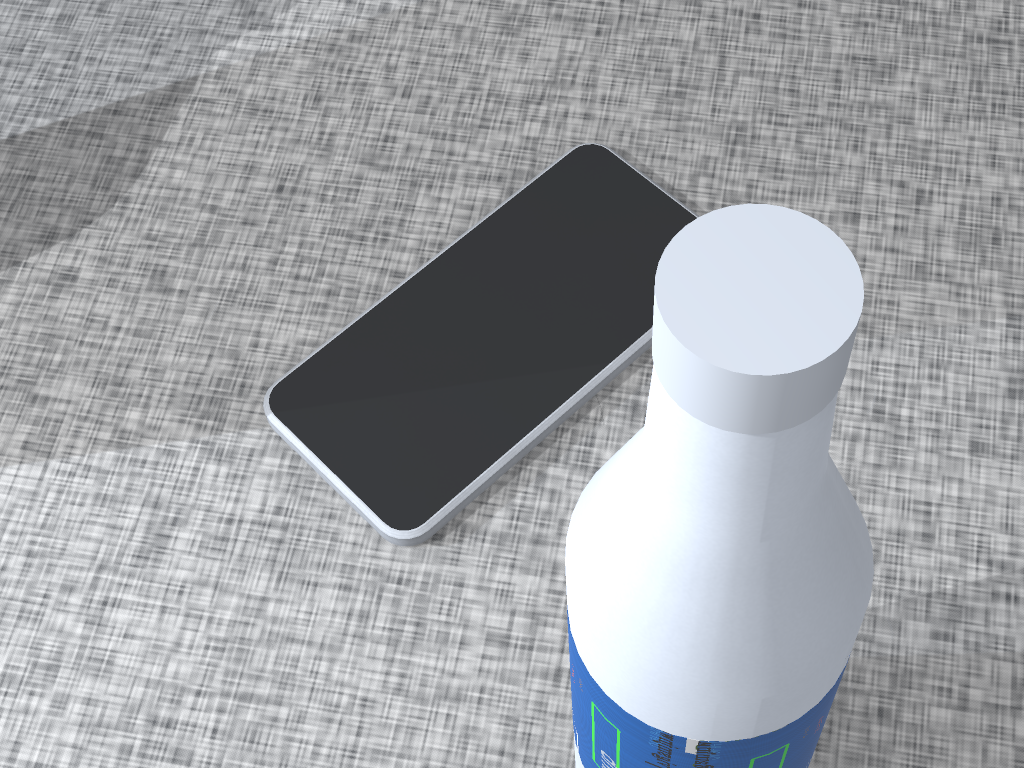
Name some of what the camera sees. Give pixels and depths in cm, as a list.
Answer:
- phone (483, 346): 48.6 cm

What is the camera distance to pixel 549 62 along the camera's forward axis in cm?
55.6

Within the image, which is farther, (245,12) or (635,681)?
(245,12)

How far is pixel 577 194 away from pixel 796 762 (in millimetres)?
228

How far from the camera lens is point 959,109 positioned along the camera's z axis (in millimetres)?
535

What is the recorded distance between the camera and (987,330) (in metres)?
0.490

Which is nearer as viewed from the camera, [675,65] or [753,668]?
[753,668]

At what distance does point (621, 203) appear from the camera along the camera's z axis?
51.2 centimetres

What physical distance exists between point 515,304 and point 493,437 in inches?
1.90

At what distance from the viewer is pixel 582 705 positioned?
0.344 metres

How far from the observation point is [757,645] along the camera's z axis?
28.0 centimetres

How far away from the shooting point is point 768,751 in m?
0.321

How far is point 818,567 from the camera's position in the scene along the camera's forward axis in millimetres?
275

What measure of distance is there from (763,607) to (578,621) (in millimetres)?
44

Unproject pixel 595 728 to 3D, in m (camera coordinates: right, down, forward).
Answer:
(0.018, 0.076, 0.343)

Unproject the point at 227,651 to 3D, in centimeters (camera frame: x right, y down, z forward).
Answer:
(-8.2, 7.7, 44.8)

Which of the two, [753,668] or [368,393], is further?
[368,393]
